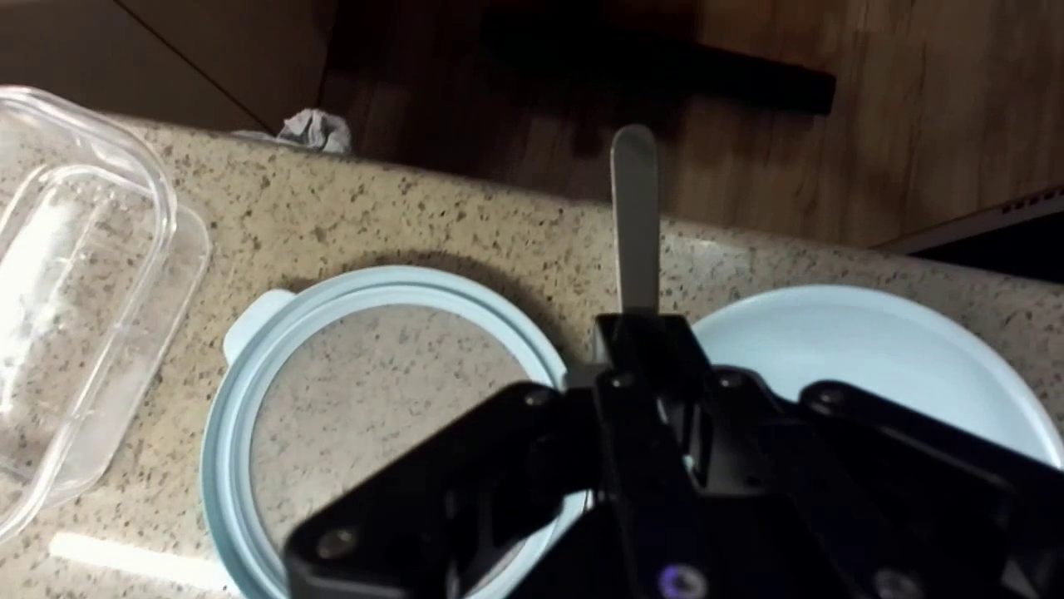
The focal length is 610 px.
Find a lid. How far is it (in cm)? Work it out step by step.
Location: (367, 356)
Endpoints: (204, 500), (479, 285)
Size in pixels = √((479 − 204)² + (500 − 285)²) = 349 px
Physical size ≈ 16.6 cm
Distance = focal length × physical size ÷ size in pixels = 610 × 16.6 ÷ 349 = 29.0 cm
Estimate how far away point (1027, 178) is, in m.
1.132
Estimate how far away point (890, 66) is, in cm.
115.9
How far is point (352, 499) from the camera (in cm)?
9.2
